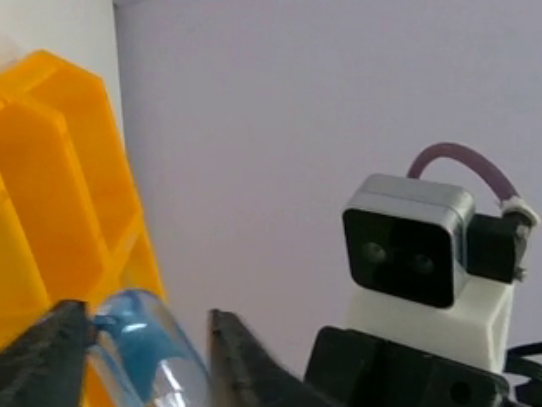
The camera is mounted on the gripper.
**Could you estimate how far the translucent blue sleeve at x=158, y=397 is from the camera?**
about 14.6cm

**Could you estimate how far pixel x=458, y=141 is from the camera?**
about 86.8cm

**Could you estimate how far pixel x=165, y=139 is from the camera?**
about 93.0cm

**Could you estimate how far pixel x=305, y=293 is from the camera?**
about 85.8cm

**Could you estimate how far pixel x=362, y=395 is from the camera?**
about 24.1cm

